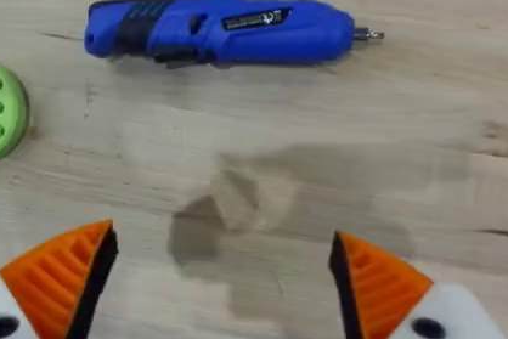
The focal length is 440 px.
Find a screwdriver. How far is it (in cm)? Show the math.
Location: (219, 29)
Edges: (85, 29), (367, 29)
Span in pixels = 367 − 85 = 282 px
True span ≈ 21.8 cm
Depth = focal length × true span / span in pixels = 440 × 21.8 / 282 = 34.0 cm
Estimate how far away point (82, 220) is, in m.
0.39
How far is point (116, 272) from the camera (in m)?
0.39
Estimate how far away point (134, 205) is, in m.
0.38
